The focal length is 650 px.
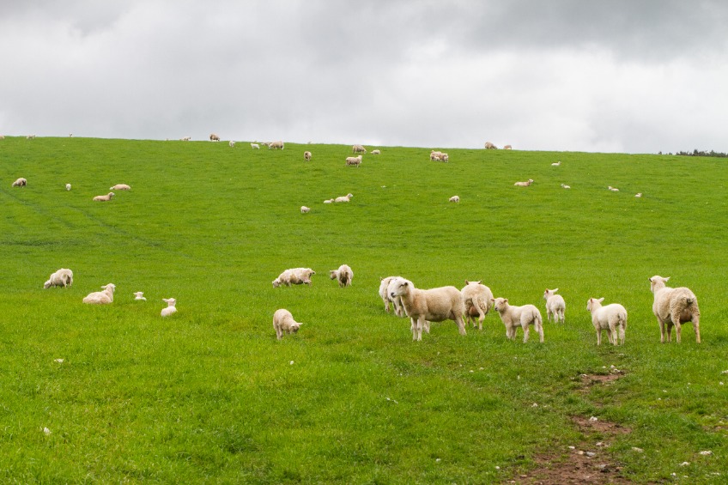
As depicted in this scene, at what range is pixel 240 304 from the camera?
84.4 feet

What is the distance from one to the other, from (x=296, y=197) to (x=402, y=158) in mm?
20507

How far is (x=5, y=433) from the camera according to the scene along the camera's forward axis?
35.2ft

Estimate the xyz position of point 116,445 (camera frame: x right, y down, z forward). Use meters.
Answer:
(-4.10, 3.35, 10.73)

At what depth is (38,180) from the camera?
211ft

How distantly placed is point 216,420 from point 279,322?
7.50 meters

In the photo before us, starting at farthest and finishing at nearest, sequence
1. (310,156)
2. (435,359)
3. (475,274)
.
1. (310,156)
2. (475,274)
3. (435,359)

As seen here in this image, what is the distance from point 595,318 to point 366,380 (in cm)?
750

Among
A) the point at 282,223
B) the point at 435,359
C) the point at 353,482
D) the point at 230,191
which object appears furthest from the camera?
the point at 230,191

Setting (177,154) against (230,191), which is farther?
(177,154)

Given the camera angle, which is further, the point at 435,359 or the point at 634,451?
the point at 435,359

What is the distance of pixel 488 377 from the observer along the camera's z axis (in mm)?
14727

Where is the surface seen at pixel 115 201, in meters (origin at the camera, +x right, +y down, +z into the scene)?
(-22.49, -3.73, 58.69)

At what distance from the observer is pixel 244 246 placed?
4566cm

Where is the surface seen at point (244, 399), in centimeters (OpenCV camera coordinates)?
(-242, 317, 1309)

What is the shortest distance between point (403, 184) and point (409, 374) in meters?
50.0

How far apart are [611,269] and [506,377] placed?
24859 mm

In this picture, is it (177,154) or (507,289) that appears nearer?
(507,289)

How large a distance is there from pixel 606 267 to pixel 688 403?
27.0 m

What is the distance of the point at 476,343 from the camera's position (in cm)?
1769

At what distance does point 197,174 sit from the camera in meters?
67.8

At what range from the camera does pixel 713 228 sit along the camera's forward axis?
1939 inches

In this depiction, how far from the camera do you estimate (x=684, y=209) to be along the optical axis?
181 ft
